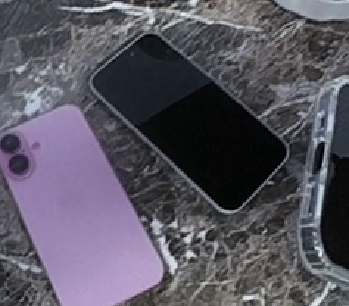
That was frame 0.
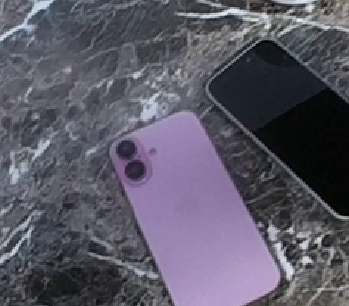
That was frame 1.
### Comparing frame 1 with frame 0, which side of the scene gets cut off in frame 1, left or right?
right

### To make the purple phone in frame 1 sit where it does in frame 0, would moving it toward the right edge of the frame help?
no

